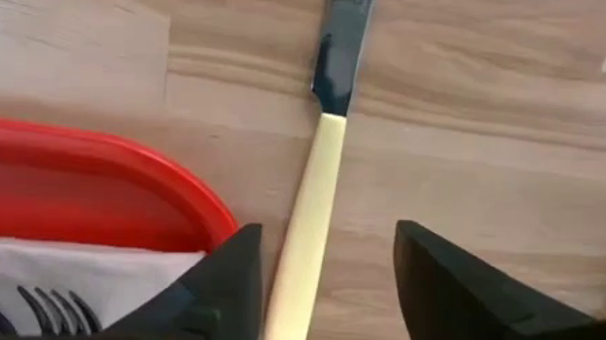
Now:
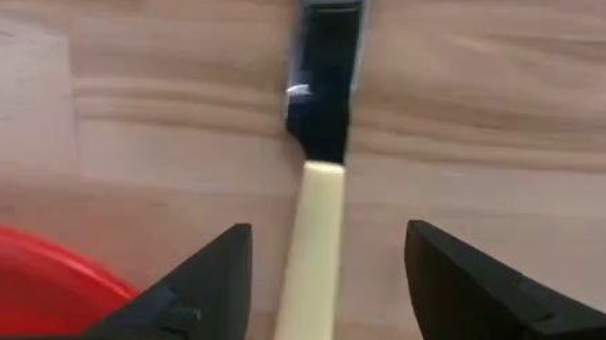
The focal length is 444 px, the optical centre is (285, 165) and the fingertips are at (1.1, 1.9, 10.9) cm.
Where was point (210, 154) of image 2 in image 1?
[255, 105]
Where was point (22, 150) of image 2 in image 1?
[124, 92]
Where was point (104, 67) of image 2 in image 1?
[192, 39]
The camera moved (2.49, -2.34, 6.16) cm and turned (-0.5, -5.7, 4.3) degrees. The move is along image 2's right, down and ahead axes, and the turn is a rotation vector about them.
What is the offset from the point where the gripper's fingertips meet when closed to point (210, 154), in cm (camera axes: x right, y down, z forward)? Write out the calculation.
Match in image 1: (255, 105)
Lens distortion: small
Without the rotation = (255, 105) rotated by (0.5, 5.7, -4.3) degrees = (295, 102)
Shift in x = 295 - 210 = 85 px
Pixels from centre = 295 - 285 = 10 px
Depth = (focal length * move right - pixels from centre * move ahead) / shift = (444 * 2.49 - 10 * 6.16) / 85 = (1105.56 - 61.6) / 85 = 1043.96 / 85 = 12.3 cm
Right of the camera = (x - centre x) * depth / focal length = (210 - 285) * 12.3 / 444 = -2.1 cm
Down from the camera = (y - centre y) * depth / focal length = (154 - 165) * 12.3 / 444 = -0.3 cm
From the fingertips = (right, down, depth) - fingertips = (-2.1, -0.3, 12.3) - (1.1, 1.9, 10.9) = (-3.2, -2.2, 1.4) cm
Between the fingers? no
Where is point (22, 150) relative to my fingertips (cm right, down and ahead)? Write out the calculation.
Match in image 1: (124, 92)
Lens distortion: small
Without the rotation = (124, 92) rotated by (0.5, 5.7, -4.3) degrees = (167, 101)
Shift in x = 167 - 22 = 145 px
Pixels from centre = 167 - 285 = -118 px
Depth = (focal length * move right - pixels from centre * move ahead) / shift = (444 * 2.49 - (-118) * 6.16) / 145 = (1105.56 - (-726.88)) / 145 = 1832.44 / 145 = 12.6 cm
Right of the camera = (x - centre x) * depth / focal length = (22 - 285) * 12.6 / 444 = -7.5 cm
Down from the camera = (y - centre y) * depth / focal length = (150 - 165) * 12.6 / 444 = -0.4 cm
From the fingertips = (right, down, depth) - fingertips = (-7.5, -0.4, 12.6) - (1.1, 1.9, 10.9) = (-8.6, -2.3, 1.7) cm
Between the fingers? no
